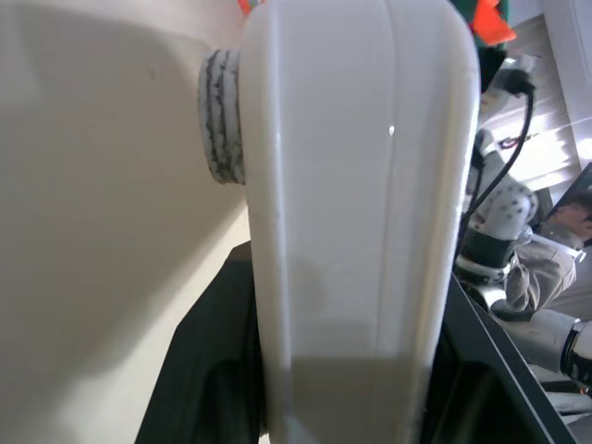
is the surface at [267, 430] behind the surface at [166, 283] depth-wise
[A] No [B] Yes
A
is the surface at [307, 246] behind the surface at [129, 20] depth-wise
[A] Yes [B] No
B
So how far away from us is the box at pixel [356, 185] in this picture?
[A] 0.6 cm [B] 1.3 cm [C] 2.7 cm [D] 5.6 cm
D
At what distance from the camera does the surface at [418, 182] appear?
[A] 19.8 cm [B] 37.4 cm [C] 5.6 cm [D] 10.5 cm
C
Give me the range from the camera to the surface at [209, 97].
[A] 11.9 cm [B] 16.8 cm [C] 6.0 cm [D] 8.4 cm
C
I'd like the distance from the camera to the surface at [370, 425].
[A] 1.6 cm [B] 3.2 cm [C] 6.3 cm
C
